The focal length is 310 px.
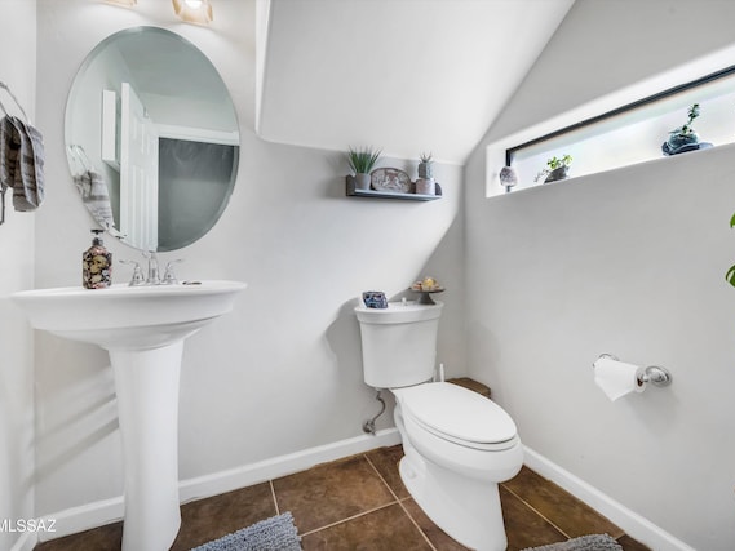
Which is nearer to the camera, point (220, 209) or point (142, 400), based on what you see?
point (142, 400)

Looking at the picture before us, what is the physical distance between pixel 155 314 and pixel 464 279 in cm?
164

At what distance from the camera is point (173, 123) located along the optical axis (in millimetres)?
1332

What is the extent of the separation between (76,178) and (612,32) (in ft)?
7.16

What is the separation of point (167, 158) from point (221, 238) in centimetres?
41

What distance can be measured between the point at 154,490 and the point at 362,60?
1832mm

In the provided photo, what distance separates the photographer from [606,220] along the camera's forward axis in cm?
130

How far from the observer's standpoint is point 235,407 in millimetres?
1424

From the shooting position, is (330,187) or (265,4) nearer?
(265,4)

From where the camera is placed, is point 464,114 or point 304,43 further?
point 464,114

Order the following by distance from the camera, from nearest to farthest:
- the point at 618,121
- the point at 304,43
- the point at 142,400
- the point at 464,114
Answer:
the point at 142,400 < the point at 304,43 < the point at 618,121 < the point at 464,114

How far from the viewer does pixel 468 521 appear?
1171mm

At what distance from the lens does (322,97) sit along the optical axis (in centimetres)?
140

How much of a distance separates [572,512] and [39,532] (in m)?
2.08

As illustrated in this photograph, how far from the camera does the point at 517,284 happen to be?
1660mm

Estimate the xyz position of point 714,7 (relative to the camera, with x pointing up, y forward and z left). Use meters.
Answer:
(0.87, 1.05, -1.11)

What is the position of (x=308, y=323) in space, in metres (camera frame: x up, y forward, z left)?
(-0.24, 1.57, 0.31)

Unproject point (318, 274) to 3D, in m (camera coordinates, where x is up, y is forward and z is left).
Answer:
(0.01, 1.58, 0.26)

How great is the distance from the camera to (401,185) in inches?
67.5

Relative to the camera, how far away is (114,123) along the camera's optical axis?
1.23 metres

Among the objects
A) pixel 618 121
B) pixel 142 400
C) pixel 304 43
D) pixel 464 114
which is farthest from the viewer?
pixel 464 114

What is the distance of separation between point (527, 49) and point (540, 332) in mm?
1356

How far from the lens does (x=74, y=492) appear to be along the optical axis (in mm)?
1166
